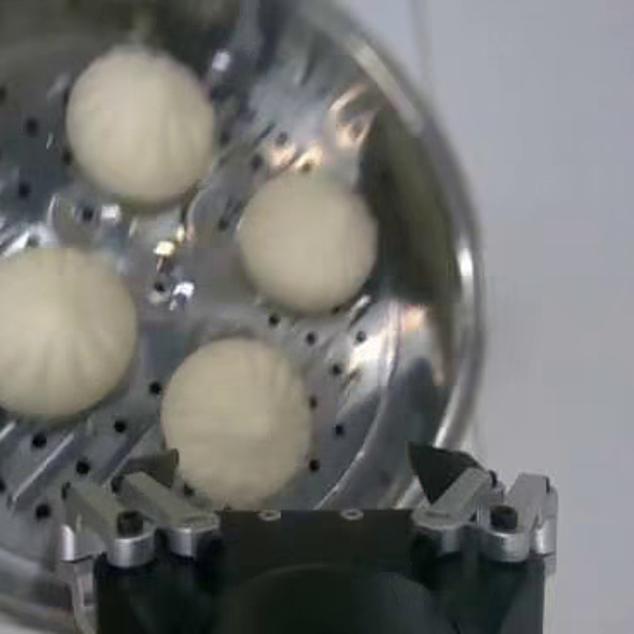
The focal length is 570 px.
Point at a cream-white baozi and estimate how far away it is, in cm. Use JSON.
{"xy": [47, 317], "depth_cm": 22.8}
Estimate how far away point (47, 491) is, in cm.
25.5
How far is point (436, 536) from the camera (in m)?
0.15
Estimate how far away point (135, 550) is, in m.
0.14
